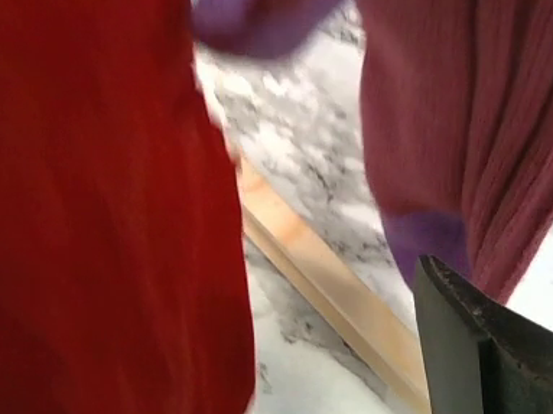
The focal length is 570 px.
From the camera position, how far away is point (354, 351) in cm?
22.8

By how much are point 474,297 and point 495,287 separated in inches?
1.98

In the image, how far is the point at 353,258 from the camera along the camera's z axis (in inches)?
9.65

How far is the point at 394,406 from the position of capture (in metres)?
0.223

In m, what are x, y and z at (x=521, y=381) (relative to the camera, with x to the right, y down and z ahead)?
(0.030, 0.021, 0.066)

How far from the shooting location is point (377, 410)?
0.222 metres

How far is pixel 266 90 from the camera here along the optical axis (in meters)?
0.276

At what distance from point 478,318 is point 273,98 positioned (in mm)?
197

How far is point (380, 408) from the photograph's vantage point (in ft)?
0.729

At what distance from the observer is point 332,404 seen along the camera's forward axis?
22.2 centimetres

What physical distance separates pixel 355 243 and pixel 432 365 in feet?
0.433

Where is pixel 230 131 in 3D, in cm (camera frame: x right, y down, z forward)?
(-2.1, -3.5, 26.6)

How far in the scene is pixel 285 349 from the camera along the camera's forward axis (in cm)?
22.9

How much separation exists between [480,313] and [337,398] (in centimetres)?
13.9

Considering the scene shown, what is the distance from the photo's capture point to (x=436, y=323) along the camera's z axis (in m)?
0.113

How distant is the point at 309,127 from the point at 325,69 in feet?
0.114

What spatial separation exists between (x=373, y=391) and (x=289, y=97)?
14.1 centimetres

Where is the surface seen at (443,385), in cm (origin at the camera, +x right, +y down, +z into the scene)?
(3.2, 3.4, 10.6)
